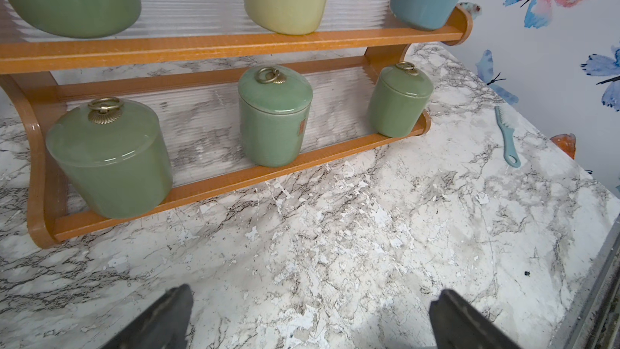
Question: Would turning the camera left swing it toward or away from the sage green canister near (106, 147)?
Answer: toward

Question: From the wrist camera's view, on which side of the gripper, right or left, could another object sit without sharing the sage green canister near (106, 147)'s side?
Answer: right

